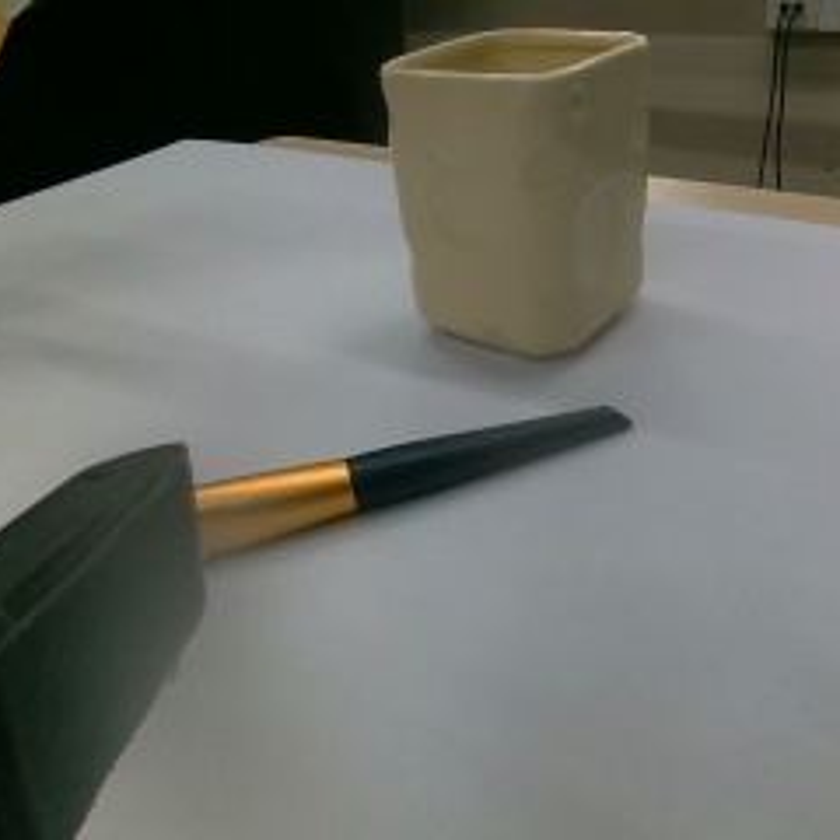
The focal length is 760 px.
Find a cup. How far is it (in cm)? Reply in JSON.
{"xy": [516, 99], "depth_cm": 24.4}
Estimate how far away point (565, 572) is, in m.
0.21
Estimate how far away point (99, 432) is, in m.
0.29
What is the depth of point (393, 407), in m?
0.29
